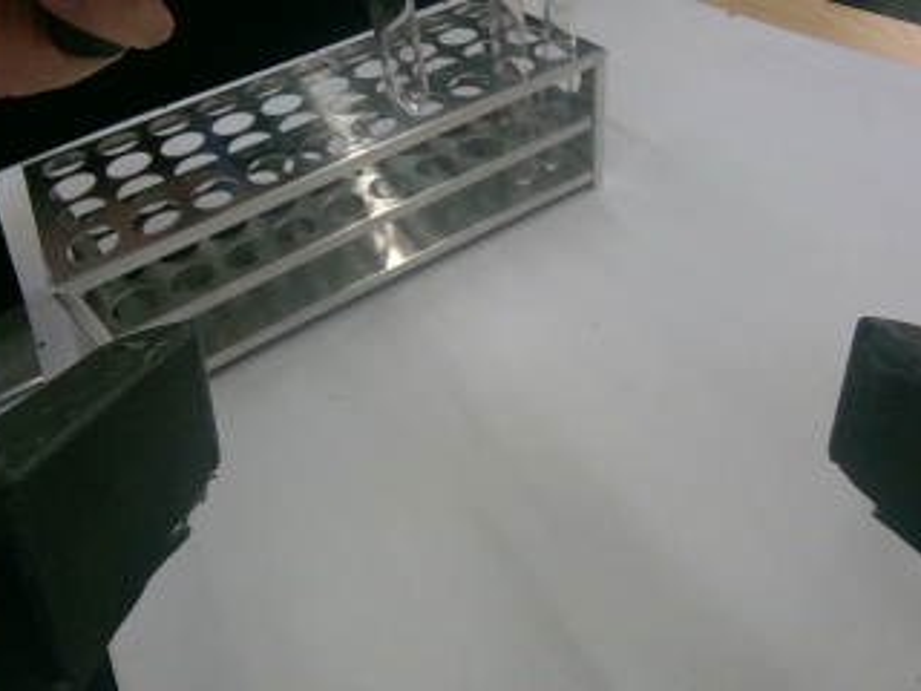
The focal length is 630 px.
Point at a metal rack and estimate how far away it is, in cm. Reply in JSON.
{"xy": [243, 208], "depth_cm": 23.5}
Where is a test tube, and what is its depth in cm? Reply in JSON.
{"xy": [398, 59], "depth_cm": 27.0}
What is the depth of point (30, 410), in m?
0.065
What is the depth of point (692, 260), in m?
0.287
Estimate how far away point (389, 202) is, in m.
0.274
